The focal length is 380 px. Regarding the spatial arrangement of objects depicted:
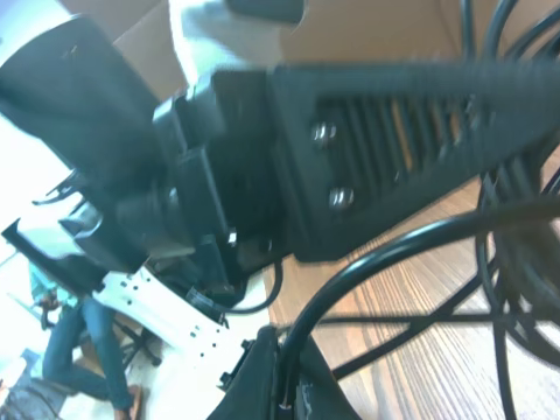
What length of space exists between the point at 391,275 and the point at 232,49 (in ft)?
1.96

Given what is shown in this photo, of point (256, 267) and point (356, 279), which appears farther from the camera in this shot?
point (256, 267)

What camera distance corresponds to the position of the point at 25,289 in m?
2.56

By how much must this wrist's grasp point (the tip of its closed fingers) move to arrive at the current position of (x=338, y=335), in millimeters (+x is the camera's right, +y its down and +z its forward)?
(98, 177, 542)

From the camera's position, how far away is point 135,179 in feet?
0.64

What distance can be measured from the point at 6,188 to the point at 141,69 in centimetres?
200.8

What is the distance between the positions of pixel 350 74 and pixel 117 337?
2.48 meters

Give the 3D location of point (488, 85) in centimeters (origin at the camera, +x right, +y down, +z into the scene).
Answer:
(5.2, -3.1, 9.2)

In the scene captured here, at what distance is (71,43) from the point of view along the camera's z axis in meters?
0.17

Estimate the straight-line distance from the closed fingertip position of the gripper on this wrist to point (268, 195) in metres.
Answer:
0.05

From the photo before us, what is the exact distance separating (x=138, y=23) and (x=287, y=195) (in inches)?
34.47

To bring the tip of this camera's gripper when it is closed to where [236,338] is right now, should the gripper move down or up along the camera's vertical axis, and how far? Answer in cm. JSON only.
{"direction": "down", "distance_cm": 12.9}

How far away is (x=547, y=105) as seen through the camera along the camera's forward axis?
0.09m

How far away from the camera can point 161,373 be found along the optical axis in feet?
7.42

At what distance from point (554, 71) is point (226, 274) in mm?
103

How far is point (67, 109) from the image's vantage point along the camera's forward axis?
6.60 inches

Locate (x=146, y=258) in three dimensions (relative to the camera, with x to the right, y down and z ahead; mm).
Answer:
(-85, 31, 241)

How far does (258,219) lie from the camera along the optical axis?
12.5 cm

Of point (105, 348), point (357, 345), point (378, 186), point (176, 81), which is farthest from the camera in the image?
point (105, 348)

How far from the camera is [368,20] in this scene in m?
0.84

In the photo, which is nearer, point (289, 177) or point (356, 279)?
point (356, 279)

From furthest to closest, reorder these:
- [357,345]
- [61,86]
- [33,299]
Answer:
[33,299] → [357,345] → [61,86]

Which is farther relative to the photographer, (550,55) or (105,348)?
(105,348)

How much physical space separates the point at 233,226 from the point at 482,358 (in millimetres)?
477

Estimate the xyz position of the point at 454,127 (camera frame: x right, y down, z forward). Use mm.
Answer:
(47, -22, 100)

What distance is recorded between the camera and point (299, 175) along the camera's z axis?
121 mm

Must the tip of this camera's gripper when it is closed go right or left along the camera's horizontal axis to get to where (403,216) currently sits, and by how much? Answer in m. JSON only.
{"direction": "right", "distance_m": 0.035}
